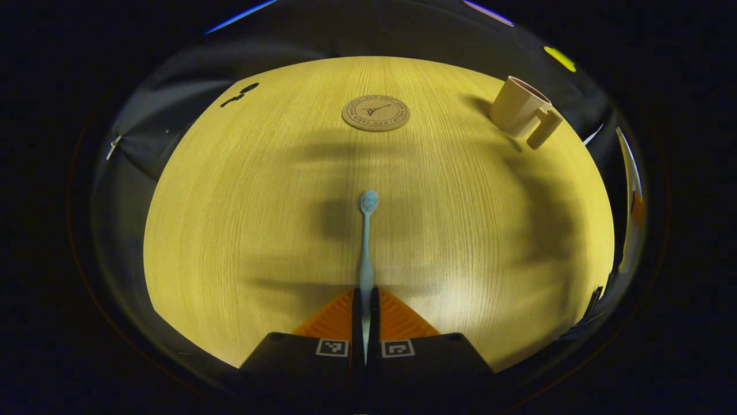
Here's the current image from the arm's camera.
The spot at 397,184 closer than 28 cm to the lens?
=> yep
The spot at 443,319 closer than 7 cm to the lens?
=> nope
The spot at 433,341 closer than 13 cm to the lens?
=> yep
